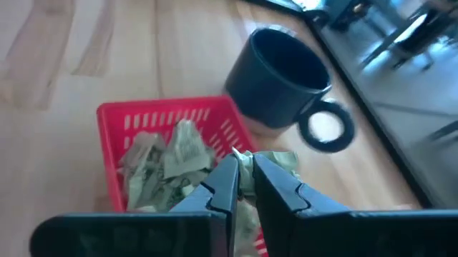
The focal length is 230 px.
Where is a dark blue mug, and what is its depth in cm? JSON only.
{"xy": [283, 79], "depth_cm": 22.2}
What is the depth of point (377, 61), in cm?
302.8
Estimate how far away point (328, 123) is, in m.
0.355
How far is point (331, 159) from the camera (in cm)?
31.1
